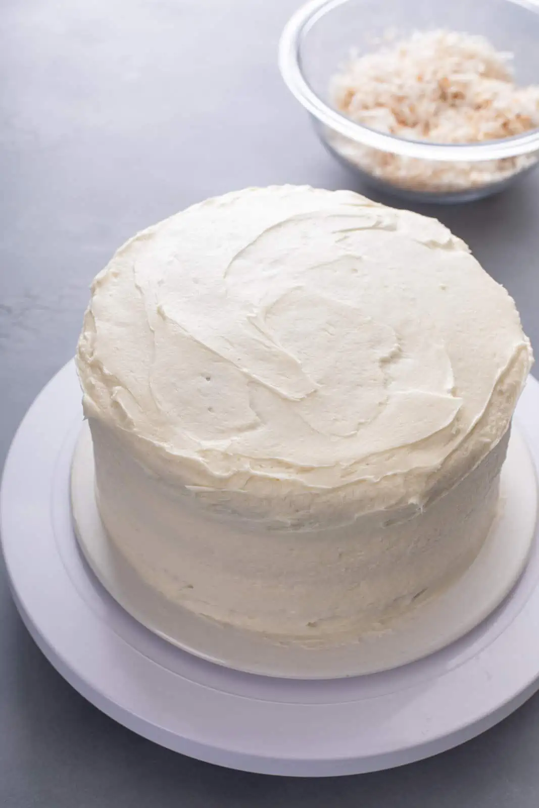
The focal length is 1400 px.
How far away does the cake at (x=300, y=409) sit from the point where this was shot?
approx. 65.2 centimetres
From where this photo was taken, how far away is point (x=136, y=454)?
approx. 65.6 centimetres
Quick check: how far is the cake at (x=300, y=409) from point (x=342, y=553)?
approx. 7.1 centimetres
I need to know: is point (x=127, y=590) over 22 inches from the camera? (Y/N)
Y
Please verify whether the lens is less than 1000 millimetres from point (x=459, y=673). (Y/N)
Y
